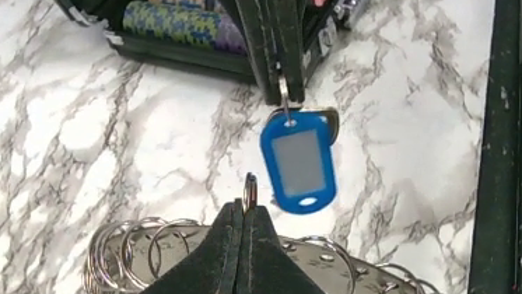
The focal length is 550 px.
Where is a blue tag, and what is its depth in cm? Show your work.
Position in the image: (295, 144)
Opposite edges: (266, 165), (332, 159)
Apparent span = √((332 - 266)² + (165 - 159)²) = 66 px
True span ≈ 2.0 cm
Distance = focal length × true span / apparent span = 550 × 2.0 / 66 = 16.7 cm
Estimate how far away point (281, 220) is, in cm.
39.7
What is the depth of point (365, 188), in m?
0.41
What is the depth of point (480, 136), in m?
0.42
